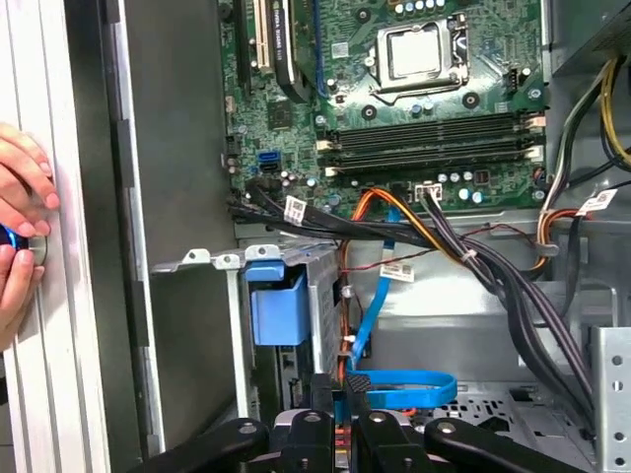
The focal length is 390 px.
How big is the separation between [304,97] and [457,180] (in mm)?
130

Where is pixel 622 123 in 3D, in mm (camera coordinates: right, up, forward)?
(221, 85, 277)

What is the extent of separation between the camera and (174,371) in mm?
233

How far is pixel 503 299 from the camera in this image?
0.231 m

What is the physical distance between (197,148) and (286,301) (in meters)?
0.152

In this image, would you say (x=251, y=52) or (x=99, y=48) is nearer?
(x=99, y=48)

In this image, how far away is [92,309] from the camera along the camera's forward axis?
0.189m

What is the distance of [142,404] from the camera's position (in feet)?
0.618

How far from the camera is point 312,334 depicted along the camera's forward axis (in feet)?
0.631

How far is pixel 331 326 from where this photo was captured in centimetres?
23.2

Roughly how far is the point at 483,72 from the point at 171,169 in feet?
0.764

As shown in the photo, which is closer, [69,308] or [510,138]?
[510,138]

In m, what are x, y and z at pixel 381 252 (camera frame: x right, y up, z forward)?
(0.051, -0.008, 0.298)

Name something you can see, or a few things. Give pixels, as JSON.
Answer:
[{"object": "blue data cable", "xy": [409, 398]}]

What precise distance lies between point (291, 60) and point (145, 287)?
6.49 inches

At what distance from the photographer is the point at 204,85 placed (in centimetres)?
29.9

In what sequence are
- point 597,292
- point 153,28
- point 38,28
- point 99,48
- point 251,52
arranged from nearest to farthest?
point 99,48
point 153,28
point 597,292
point 251,52
point 38,28

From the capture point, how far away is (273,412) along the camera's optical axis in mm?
194
